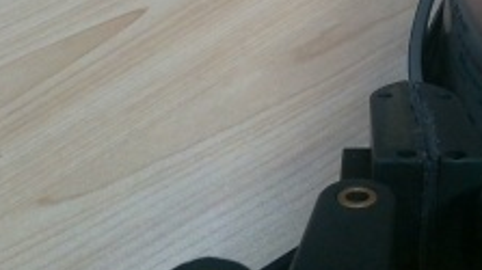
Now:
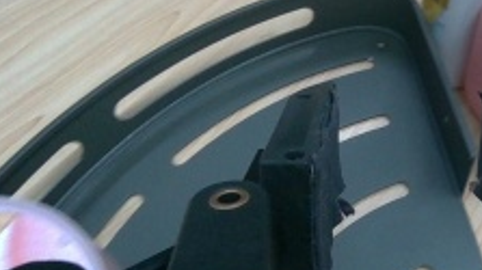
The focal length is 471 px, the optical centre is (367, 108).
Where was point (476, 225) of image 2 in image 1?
out of view
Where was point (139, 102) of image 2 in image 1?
out of view
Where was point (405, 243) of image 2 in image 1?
out of view
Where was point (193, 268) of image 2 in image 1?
on the gripper
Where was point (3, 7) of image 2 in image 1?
out of view
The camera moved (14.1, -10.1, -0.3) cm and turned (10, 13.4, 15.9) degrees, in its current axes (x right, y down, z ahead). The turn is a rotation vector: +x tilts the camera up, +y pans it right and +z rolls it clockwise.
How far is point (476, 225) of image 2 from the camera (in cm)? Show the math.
Same point in image 1: out of view, so can't triangulate
Estimated depth ≈ 21.1 cm
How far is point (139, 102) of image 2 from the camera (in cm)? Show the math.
Same point in image 1: out of view, so can't triangulate
Estimated depth ≈ 23.7 cm
